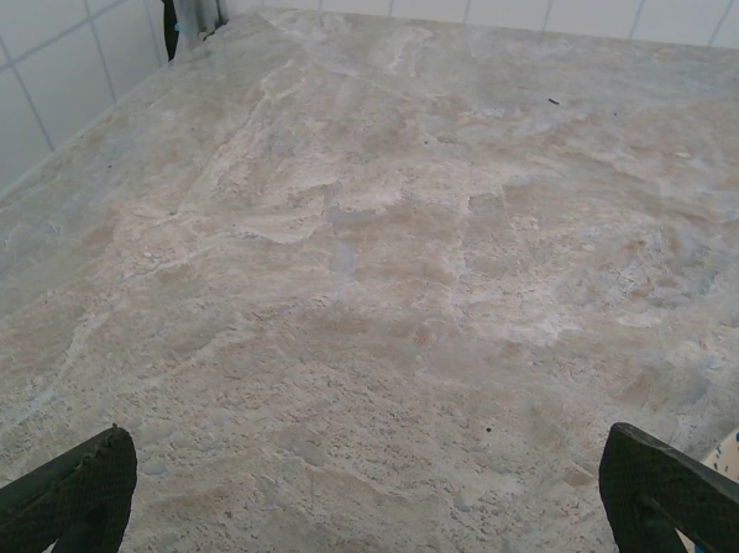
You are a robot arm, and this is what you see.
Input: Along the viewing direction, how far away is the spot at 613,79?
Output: Approx. 370 mm.
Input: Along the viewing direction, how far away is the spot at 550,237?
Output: Approx. 229 mm.
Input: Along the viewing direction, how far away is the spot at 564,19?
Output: Approx. 453 mm.
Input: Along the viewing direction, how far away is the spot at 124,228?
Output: Approx. 224 mm.
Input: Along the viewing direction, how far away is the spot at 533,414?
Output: Approx. 161 mm.
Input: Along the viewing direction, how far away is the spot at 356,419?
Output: Approx. 157 mm.
